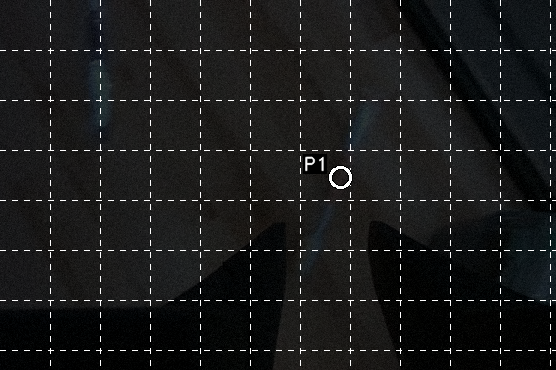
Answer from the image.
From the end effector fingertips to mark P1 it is 20.5cm.
